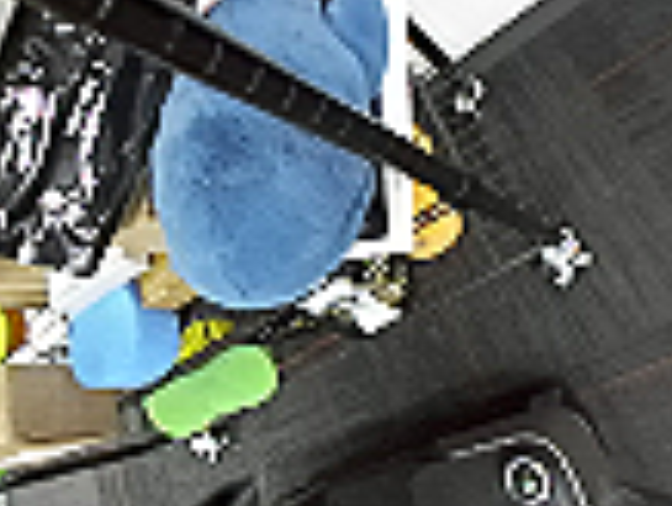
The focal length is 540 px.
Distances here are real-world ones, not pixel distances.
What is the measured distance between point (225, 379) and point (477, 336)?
472 mm

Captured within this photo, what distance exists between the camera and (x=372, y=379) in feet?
3.702

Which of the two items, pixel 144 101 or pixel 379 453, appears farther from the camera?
pixel 379 453

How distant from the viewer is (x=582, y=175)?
939 millimetres

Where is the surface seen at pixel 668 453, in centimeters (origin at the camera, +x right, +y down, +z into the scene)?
(52.9, 31.8, 84.2)

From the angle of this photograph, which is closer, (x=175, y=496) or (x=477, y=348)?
(x=477, y=348)

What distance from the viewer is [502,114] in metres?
1.028

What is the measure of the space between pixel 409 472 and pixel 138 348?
472 millimetres

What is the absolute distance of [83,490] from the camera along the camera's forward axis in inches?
62.28

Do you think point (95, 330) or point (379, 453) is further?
point (379, 453)

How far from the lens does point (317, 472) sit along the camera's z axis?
117.6cm

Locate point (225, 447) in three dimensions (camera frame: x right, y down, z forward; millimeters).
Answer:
(-260, 456, 1276)

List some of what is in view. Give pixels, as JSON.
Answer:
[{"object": "blue plush", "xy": [255, 151]}]

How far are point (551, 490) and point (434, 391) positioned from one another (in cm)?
38.8

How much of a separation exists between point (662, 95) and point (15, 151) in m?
0.937

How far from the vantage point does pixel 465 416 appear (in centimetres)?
101.8

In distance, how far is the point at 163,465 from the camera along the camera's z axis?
55.96 inches

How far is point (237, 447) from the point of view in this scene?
1298 millimetres
